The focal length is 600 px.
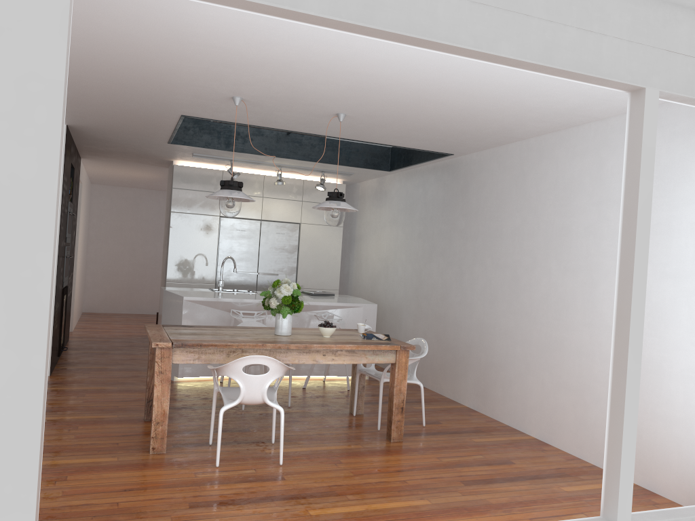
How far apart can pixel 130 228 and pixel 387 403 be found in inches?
317

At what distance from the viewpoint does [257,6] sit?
2223 millimetres

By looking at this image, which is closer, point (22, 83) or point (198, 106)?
point (22, 83)

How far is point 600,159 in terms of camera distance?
4.42m

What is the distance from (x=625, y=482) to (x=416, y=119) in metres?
3.03

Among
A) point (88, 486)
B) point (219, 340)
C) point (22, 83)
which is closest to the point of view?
point (22, 83)

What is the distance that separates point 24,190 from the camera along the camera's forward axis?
1937 mm

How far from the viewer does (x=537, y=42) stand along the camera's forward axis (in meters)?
2.75

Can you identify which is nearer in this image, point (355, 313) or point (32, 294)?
point (32, 294)

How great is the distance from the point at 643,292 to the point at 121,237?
10.8m

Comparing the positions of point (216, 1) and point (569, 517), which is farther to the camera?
point (569, 517)

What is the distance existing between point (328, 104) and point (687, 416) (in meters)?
3.18

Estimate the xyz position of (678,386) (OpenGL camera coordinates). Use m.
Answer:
(2.04, -0.78, -3.71)

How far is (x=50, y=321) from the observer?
2.03 metres

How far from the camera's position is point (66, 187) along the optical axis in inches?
252

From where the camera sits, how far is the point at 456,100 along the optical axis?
418 cm

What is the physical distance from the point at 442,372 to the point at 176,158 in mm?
4284

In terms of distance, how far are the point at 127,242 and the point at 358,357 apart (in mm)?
8812

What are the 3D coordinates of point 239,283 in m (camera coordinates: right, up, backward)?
(-1.47, -0.31, -8.18)

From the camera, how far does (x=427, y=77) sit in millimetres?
3730

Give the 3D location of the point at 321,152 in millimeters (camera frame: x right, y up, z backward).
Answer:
(-315, 1304, -7252)

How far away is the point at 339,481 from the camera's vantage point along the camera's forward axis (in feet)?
12.0

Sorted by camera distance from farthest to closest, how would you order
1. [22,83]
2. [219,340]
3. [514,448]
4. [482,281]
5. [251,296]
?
[251,296] > [482,281] > [514,448] > [219,340] > [22,83]
